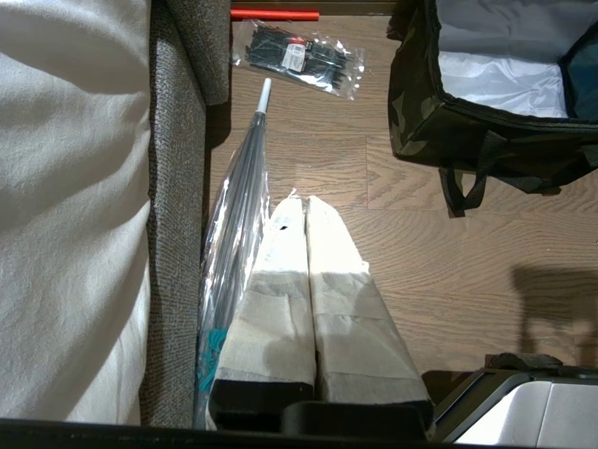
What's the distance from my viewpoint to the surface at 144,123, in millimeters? 327 mm
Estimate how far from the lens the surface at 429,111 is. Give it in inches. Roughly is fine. 23 in
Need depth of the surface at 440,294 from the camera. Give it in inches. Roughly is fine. 26 in
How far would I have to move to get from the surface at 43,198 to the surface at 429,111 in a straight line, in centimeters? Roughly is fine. 52 cm
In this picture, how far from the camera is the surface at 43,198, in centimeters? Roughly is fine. 19 cm
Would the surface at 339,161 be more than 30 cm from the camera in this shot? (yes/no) yes
